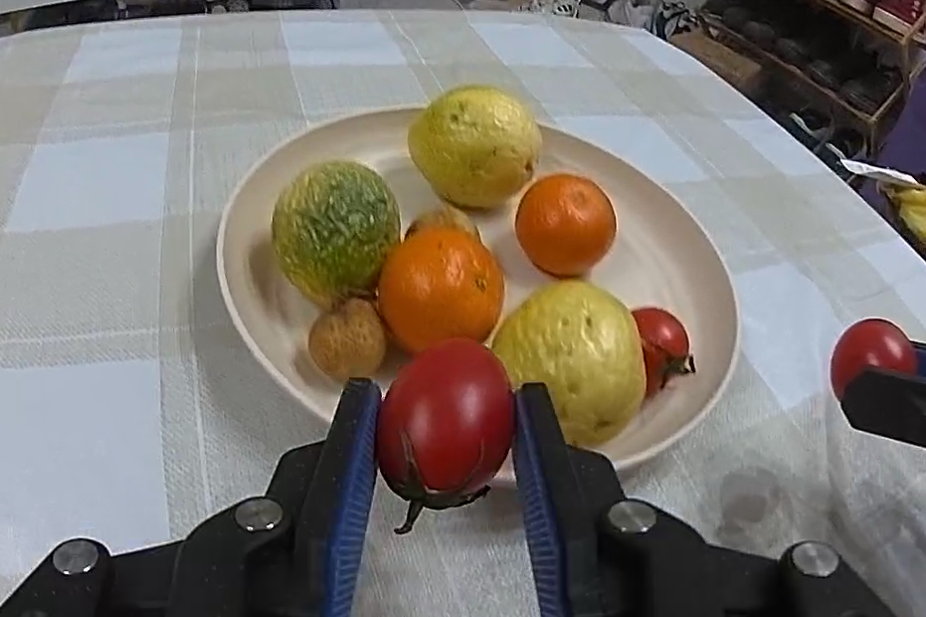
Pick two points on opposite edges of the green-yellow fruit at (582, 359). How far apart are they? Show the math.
Physical size: about 4.5 cm
Endpoints: (524, 302), (636, 412)
Size in pixels = sqrt((636 - 524)^2 + (412 - 302)^2) = 157 px
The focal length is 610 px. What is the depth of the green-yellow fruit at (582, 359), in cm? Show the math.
Distance = focal length * physical size / size in pixels = 610 * 4.5 / 157 = 17.5 cm
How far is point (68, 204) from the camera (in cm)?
23.7
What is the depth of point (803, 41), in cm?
136.1
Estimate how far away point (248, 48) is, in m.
0.38
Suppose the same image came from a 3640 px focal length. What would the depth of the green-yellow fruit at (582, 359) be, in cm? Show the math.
Distance = focal length * physical size / size in pixels = 3640 * 4.5 / 157 = 104.3 cm
